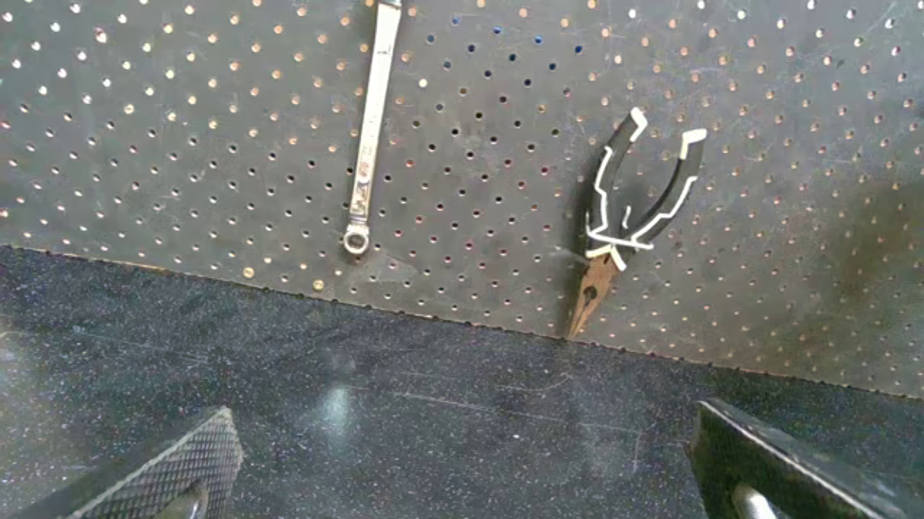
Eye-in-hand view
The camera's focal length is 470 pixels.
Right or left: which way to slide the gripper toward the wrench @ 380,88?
The answer is left.
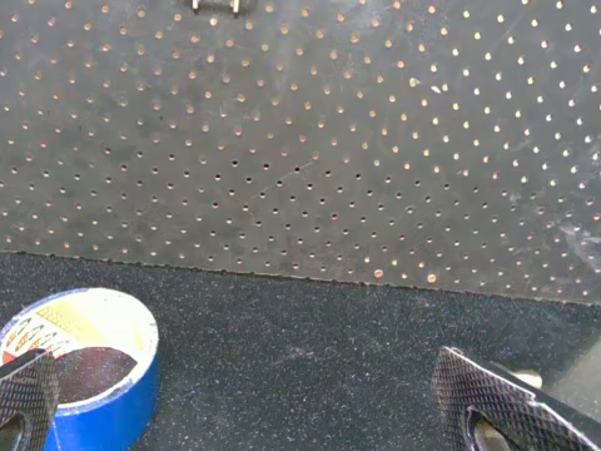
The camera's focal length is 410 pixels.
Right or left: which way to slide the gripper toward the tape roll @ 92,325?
The answer is left.
